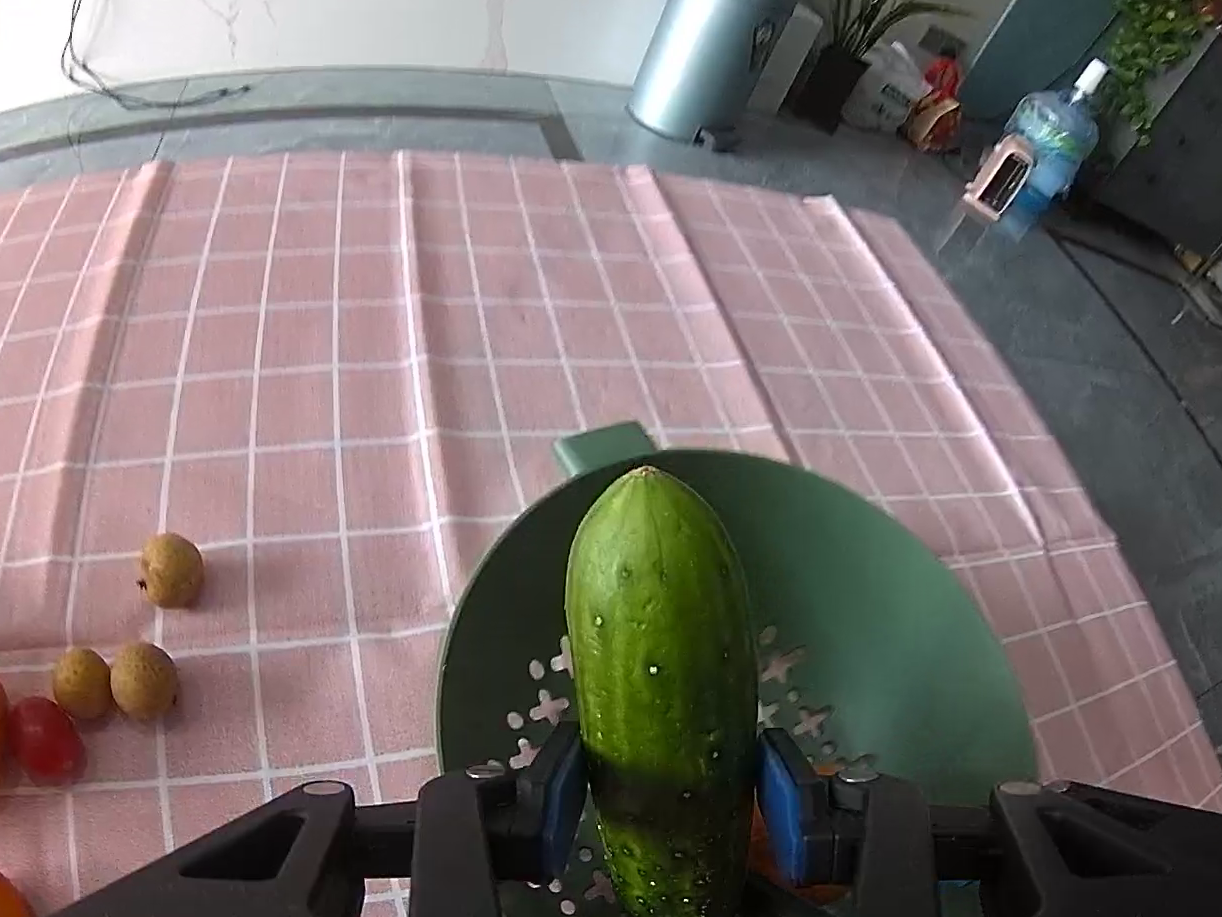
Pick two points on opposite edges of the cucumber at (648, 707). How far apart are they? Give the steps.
True size ≈ 3.0 cm
Opposite edges: (578, 715), (756, 695)
Size in the image = √((756 - 578)² + (715 - 695)²) = 179 px
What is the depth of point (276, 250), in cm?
33.6
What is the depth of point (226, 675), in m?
0.228
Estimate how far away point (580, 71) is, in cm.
138.8
